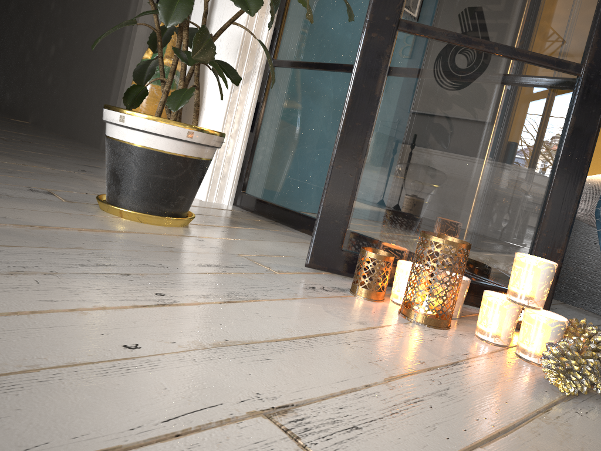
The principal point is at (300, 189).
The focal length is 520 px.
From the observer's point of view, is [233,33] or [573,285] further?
[233,33]

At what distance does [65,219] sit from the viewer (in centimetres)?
125

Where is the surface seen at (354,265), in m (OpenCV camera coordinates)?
(0.14, 0.19, 1.33)

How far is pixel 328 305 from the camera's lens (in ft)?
3.50

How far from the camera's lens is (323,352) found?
80 centimetres

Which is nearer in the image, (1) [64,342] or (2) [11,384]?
(2) [11,384]

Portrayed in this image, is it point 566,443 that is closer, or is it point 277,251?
point 566,443

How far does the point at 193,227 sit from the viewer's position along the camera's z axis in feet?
5.13

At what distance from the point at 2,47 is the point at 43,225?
5.06 metres

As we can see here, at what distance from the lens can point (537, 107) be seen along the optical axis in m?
1.31

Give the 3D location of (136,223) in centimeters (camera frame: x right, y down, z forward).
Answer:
(-45, 9, 142)

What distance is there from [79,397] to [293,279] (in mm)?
731

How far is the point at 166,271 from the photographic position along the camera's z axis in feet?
3.40

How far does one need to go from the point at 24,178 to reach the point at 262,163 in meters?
0.89

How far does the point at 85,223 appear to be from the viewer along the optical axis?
1268mm

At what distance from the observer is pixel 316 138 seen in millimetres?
1991

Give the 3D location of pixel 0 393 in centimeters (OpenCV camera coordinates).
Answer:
(-28, 19, 49)

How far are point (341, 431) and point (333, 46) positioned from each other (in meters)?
1.63

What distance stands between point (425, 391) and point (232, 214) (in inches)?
53.1

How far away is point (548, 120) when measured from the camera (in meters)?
1.32

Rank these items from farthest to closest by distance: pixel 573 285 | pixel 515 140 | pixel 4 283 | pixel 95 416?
pixel 573 285 → pixel 515 140 → pixel 4 283 → pixel 95 416

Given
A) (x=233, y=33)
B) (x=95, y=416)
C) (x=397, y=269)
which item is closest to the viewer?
(x=95, y=416)

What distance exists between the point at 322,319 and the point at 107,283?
15.2 inches
